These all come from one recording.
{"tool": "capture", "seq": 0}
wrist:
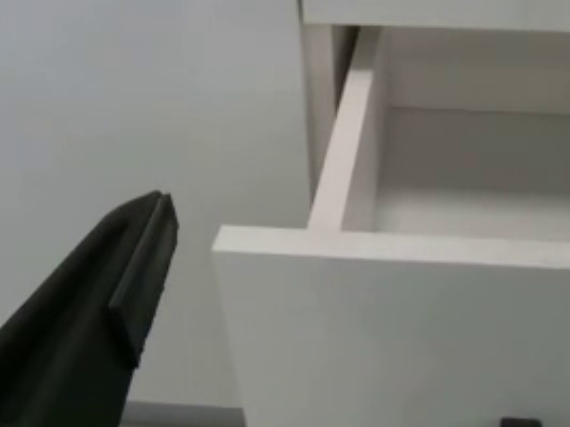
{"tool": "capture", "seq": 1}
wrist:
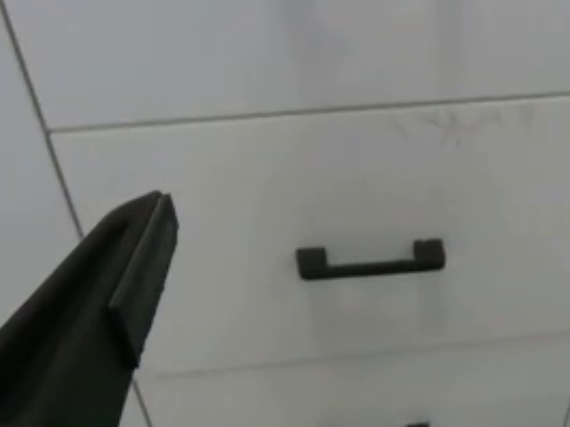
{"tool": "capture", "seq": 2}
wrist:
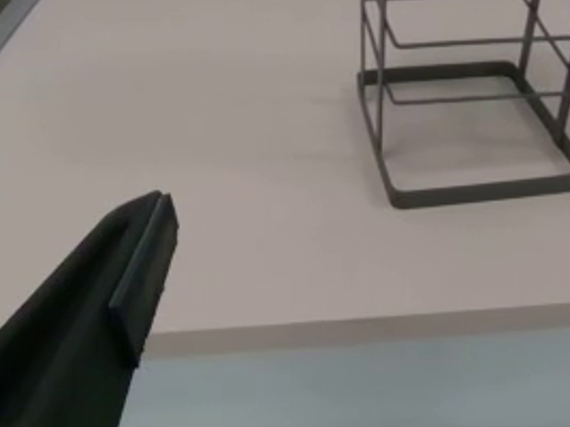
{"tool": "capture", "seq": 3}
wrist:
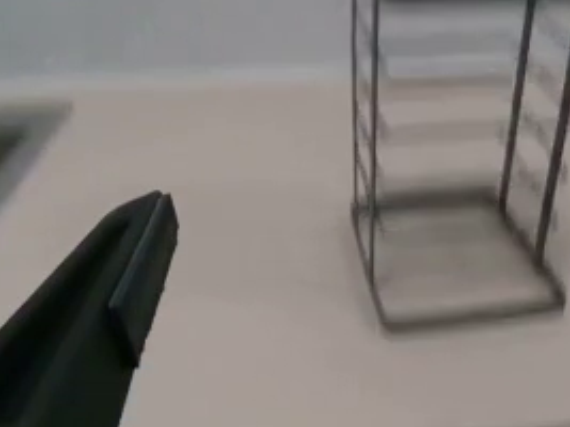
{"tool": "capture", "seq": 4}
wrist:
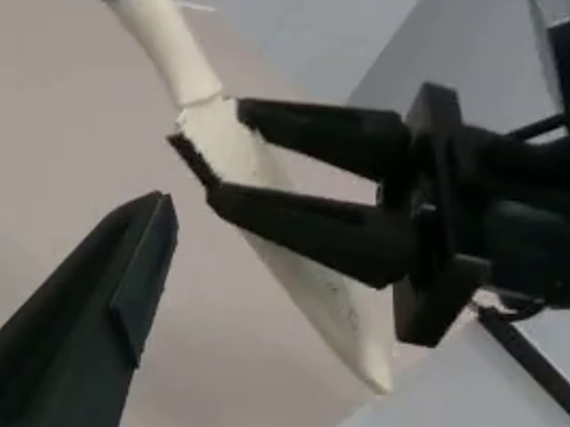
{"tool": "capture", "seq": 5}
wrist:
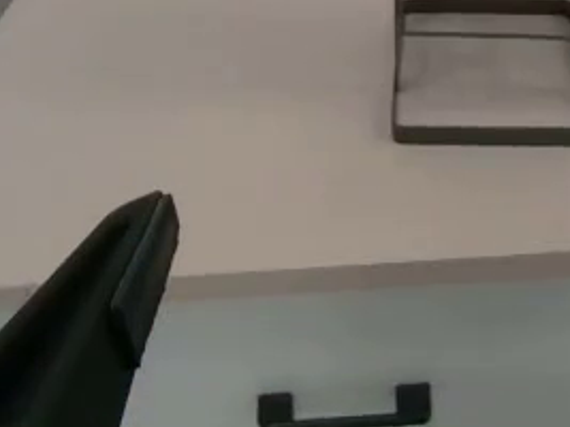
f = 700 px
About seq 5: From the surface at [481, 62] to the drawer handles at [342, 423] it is 23.2 centimeters.
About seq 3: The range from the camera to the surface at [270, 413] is 36.5 centimeters.
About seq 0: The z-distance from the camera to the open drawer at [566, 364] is 29.5 centimeters.
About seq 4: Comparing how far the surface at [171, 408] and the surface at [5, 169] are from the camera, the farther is the surface at [5, 169].
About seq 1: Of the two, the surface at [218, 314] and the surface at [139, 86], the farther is the surface at [218, 314].
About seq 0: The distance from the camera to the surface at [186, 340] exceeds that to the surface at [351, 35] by 14.5 centimeters.
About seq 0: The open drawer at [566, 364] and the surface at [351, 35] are 32.5 centimeters apart.
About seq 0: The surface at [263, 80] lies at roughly 52.7 centimeters from the camera.
